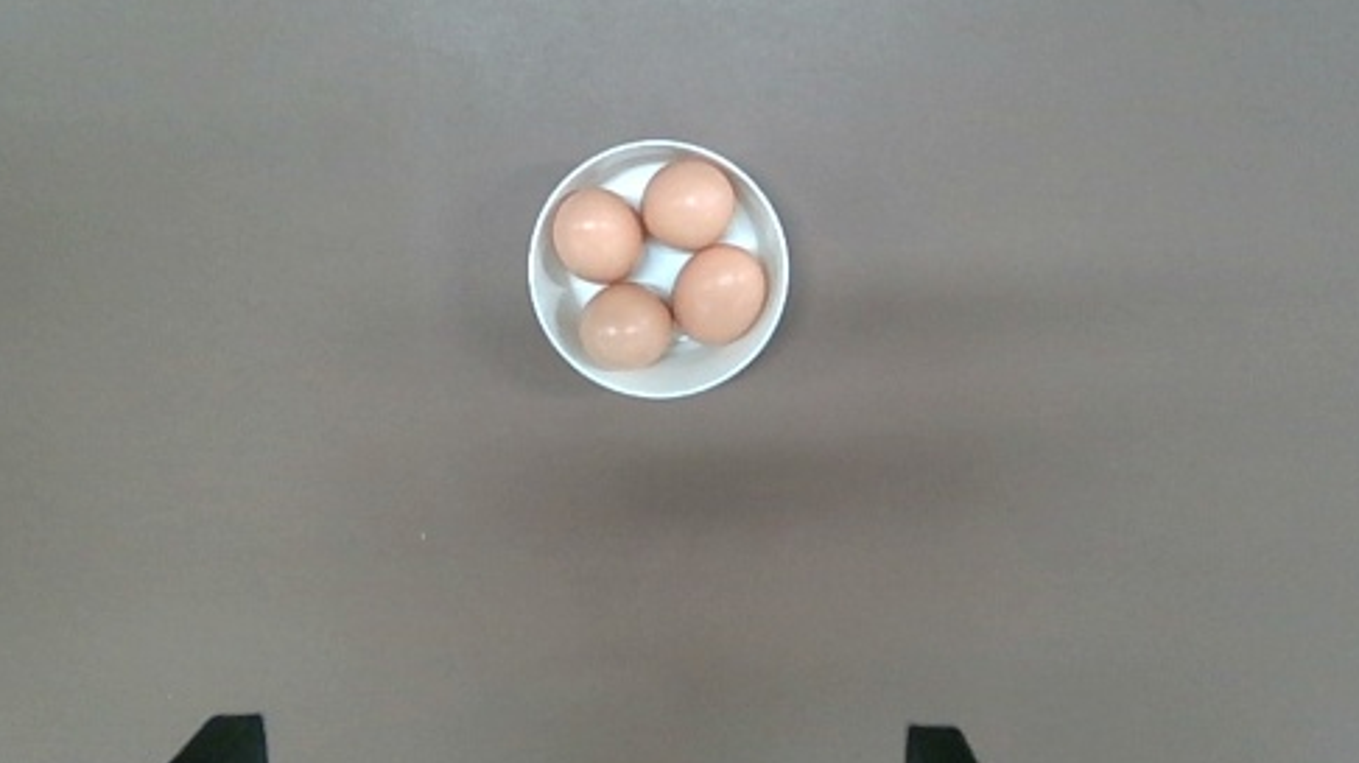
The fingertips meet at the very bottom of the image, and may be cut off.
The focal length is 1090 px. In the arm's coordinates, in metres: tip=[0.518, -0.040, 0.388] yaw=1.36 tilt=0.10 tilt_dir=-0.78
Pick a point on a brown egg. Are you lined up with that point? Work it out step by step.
Brown egg: at (720, 292)
Where the gripper would land: (677, 327)
Offset right in the image ≈ 0.021 m
Offset up in the image ≈ 0.019 m
Image right, in the arm's axes = (cos(yaw), sin(yaw)) = (cos(1.36), sin(1.36)) = (0.209, 0.978)
Image up, in the arm's axes = (-sin(yaw), cos(yaw)) = (-0.978, 0.209)
Move = offset right * image right + offset up * image up = 0.021 * (0.209, 0.978) + 0.019 * (-0.978, 0.209) = (-0.014, 0.025) m
Target = tip + move = (0.518, -0.040) + (-0.014, 0.025) = (0.504, -0.015) m
Distance to move = sqrt((-0.014)^2 + 0.025^2) = 0.029 m
Lined up (within 0.02 m)? 0.029 >= 0.02, so no
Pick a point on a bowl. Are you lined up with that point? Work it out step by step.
Bowl: at (694, 367)
Where the gripper would land: (677, 327)
Offset right in the image ≈ 0.008 m
Offset up in the image ≈ -0.020 m
Image right, in the arm's axes = (cos(yaw), sin(yaw)) = (cos(1.36), sin(1.36)) = (0.209, 0.978)
Image up, in the arm's axes = (-sin(yaw), cos(yaw)) = (-0.978, 0.209)
Move = offset right * image right + offset up * image up = 0.008 * (0.209, 0.978) + (-0.020) * (-0.978, 0.209) = (0.021, 0.004) m
Target = tip + move = (0.518, -0.040) + (0.021, 0.004) = (0.539, -0.036) m
Distance to move = sqrt(0.021^2 + 0.004^2) = 0.021 m
Lined up (within 0.02 m)? 0.021 >= 0.02, so no
